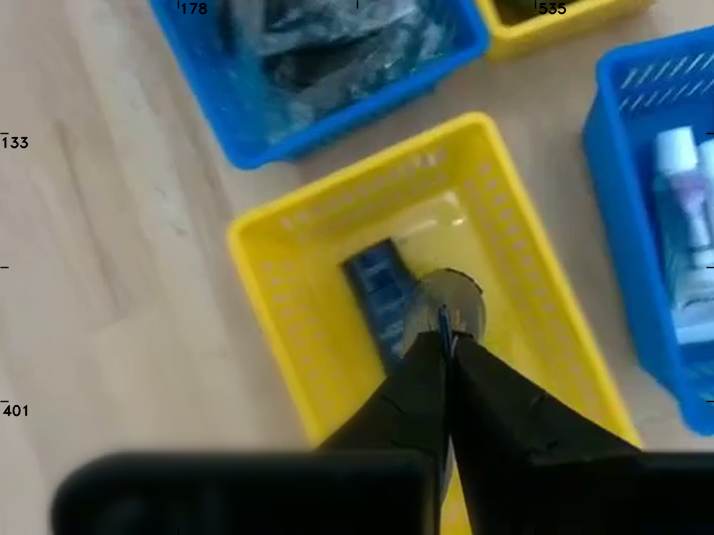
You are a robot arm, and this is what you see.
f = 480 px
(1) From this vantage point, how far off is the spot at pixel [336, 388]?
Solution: approximately 21.9 cm
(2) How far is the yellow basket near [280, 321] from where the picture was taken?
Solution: approximately 19.5 cm
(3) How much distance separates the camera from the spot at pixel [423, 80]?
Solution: approximately 18.8 cm
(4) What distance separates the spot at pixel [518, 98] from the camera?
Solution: approximately 24.0 cm
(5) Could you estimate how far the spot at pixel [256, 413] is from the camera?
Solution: approximately 24.9 cm
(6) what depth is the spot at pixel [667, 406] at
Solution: approximately 22.7 cm
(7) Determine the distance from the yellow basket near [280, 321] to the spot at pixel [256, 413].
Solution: approximately 7.8 cm
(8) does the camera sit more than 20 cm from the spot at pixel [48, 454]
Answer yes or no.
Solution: yes
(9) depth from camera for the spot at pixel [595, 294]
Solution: approximately 23.2 cm
